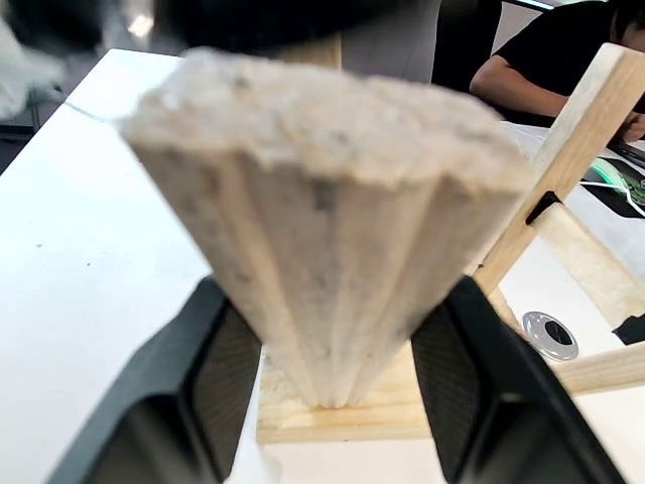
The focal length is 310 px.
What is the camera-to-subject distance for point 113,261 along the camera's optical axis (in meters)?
0.270

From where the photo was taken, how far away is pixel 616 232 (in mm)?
425

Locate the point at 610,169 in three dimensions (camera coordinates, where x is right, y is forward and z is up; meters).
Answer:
(0.543, 0.580, 0.167)

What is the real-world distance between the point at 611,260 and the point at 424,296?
139 mm

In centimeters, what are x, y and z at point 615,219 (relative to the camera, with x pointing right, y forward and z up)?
(42.9, 45.0, 5.6)

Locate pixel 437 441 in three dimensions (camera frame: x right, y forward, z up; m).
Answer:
(0.025, 0.070, -0.042)

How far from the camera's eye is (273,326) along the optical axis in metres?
0.071

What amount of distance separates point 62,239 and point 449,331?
343mm

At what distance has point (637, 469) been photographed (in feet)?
0.679

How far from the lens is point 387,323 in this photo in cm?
7.0

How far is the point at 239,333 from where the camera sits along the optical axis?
0.226ft

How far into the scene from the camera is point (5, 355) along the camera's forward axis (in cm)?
20.5

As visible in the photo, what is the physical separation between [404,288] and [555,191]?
0.537ft

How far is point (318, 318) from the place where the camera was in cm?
6.6

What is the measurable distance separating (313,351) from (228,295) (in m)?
0.028

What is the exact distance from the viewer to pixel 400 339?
78mm

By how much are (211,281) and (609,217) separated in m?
0.592

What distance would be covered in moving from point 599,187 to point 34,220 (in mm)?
782
